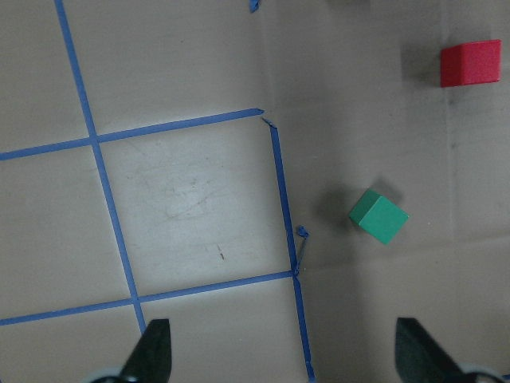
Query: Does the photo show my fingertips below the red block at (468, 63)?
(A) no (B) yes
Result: (B)
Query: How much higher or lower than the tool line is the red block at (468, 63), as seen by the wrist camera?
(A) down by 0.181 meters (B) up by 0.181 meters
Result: (B)
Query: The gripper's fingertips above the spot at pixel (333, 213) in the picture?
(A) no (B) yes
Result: (A)
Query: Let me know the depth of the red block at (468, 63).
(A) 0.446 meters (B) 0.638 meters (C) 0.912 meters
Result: (A)
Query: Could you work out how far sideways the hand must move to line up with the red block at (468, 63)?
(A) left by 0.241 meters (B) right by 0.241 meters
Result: (B)
